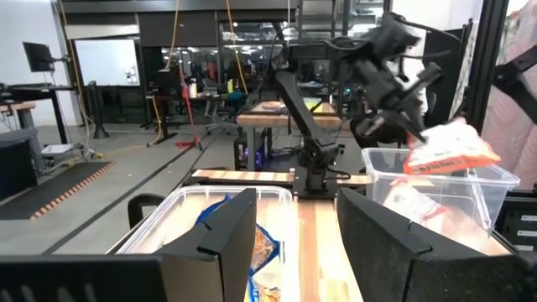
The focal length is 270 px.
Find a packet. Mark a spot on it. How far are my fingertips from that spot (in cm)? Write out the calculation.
Where the fingertips would meet: at (296, 200), depth ≈ 11.0 cm
Packet: at (454, 151), depth ≈ 46.0 cm
Ahead = object depth − fingertip depth = 46.0 − 11.0 = 35.0 cm
Right of the fingertips ≈ 30.3 cm
Down from the fingertips ≈ -2.2 cm
Straight-line distance = √(ahead² + right² + down²) = √(35.0² + 30.3² + (-2.2)²) = 46.3 cm
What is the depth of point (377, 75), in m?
0.537
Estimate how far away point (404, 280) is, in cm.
6.1
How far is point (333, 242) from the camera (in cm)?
57.7
